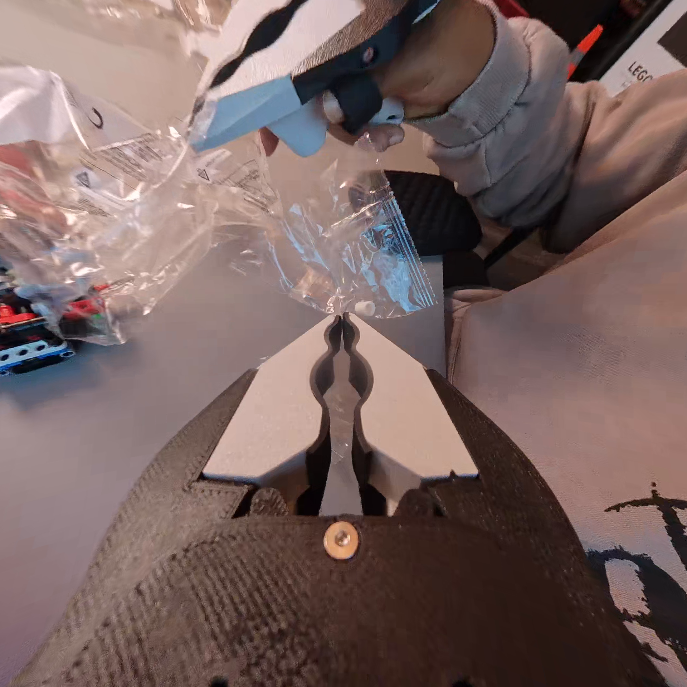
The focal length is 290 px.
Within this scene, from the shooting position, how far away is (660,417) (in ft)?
0.569

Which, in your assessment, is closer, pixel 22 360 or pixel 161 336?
pixel 22 360

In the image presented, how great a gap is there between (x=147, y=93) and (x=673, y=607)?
585mm

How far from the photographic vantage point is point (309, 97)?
0.464 ft

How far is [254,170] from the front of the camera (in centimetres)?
18.3

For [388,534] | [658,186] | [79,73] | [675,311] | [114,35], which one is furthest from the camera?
[114,35]

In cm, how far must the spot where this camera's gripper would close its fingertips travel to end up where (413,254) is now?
5.3

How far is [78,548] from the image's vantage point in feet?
0.528

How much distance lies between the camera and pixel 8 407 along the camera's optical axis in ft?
0.573

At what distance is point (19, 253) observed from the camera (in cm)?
12.0

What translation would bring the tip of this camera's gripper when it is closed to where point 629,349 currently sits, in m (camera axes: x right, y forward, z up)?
(0.194, 0.042, -0.018)

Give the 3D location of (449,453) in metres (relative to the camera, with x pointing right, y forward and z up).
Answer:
(0.025, 0.069, -0.026)

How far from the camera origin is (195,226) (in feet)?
0.597

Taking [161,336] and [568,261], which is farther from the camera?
[568,261]

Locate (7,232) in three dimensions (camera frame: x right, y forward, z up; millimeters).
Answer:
(-138, 119, 46)

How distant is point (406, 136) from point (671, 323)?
1.413ft

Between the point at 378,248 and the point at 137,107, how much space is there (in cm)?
33.9

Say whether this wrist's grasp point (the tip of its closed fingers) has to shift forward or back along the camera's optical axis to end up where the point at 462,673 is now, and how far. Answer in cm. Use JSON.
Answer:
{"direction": "back", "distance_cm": 11.5}

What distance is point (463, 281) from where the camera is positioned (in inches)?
17.04

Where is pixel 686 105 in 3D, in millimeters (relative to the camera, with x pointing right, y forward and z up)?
(276, 232, 192)

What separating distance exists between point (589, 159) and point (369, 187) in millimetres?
268

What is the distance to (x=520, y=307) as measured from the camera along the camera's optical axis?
10.61 inches

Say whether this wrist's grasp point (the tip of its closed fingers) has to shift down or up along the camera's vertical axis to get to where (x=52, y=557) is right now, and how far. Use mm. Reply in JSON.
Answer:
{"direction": "down", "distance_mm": 130}

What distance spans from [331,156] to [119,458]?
39.0cm

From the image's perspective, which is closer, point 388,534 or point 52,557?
point 388,534

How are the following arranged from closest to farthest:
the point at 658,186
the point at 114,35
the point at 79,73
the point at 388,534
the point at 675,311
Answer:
the point at 388,534, the point at 675,311, the point at 658,186, the point at 79,73, the point at 114,35

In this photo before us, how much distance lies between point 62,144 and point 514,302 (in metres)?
0.334
